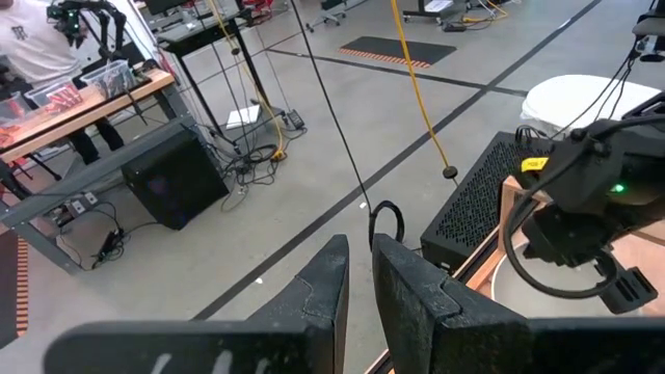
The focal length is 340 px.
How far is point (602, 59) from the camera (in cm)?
249.6
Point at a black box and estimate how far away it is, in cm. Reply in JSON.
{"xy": [170, 182], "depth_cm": 207.5}
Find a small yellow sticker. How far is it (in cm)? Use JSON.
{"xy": [533, 164], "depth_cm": 38.9}
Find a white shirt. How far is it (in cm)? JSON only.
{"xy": [43, 42], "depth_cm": 206.3}
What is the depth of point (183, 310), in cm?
170.6
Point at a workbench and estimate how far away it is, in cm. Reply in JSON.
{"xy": [72, 114], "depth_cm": 188.2}
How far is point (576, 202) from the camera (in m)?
0.269
